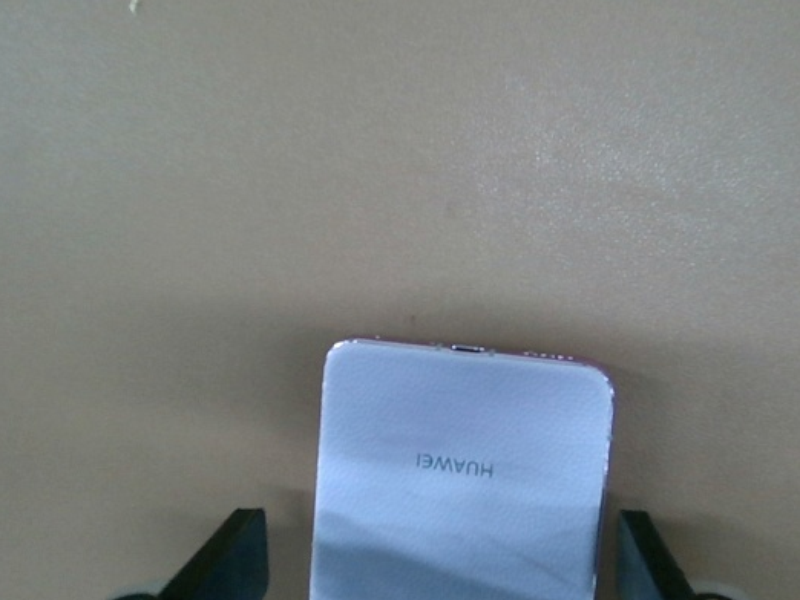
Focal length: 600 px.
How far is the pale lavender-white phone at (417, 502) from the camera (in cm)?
15.1
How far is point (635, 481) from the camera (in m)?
0.161
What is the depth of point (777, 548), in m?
0.157
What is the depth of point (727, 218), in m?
0.154
